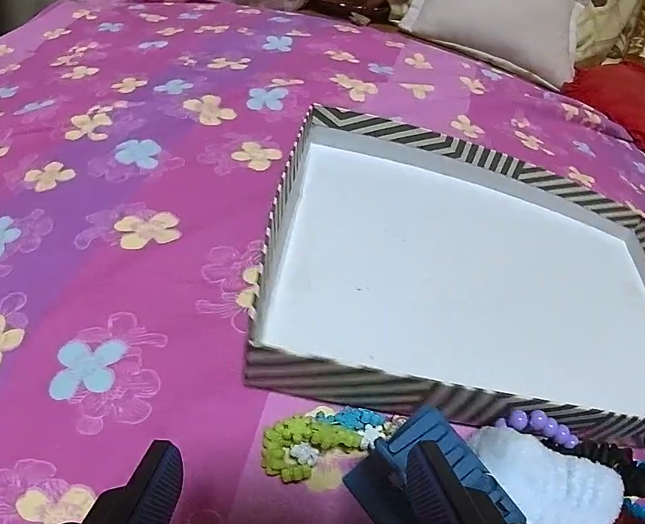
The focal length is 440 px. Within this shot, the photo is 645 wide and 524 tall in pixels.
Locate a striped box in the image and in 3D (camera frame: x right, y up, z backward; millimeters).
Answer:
(343, 380), at (9, -50, -180)

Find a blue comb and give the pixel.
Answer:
(407, 448)

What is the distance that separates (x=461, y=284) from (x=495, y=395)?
0.10 m

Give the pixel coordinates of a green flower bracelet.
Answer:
(294, 444)

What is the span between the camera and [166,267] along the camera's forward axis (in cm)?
23.8

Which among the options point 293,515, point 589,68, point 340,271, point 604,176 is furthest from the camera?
point 589,68

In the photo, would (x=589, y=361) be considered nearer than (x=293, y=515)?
No

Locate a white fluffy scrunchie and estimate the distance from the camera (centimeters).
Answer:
(550, 490), 14.0 centimeters

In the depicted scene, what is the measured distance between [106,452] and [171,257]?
0.12m

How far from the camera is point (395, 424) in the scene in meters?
0.19

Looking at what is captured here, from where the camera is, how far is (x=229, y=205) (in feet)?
0.93

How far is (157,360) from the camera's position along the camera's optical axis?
197 mm

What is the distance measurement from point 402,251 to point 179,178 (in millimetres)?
162

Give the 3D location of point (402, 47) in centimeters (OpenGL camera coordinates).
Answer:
(12.9, 34.2, -62.8)

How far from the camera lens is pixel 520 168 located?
34.2cm

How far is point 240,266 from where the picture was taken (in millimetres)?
248

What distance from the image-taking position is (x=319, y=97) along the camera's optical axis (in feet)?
1.35

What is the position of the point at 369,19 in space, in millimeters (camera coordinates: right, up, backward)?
(107, 531, -844)

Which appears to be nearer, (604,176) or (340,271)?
(340,271)

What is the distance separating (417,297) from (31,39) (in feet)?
2.14

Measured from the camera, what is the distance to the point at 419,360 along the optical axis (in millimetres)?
221
